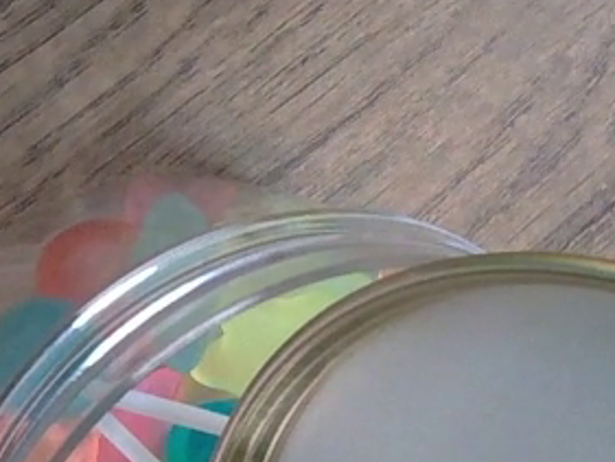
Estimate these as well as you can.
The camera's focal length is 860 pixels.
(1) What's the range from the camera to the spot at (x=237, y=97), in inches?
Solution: Maybe 5.4 in.
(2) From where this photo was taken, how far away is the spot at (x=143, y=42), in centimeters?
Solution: The spot at (x=143, y=42) sits about 13.0 cm away.
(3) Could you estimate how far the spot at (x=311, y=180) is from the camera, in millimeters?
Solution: The depth is 147 mm.
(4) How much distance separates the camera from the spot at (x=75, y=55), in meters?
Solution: 0.125 m from the camera.
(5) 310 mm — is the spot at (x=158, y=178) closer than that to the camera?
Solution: Yes
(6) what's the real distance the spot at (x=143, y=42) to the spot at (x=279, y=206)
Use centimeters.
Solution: They're about 3.4 cm apart.
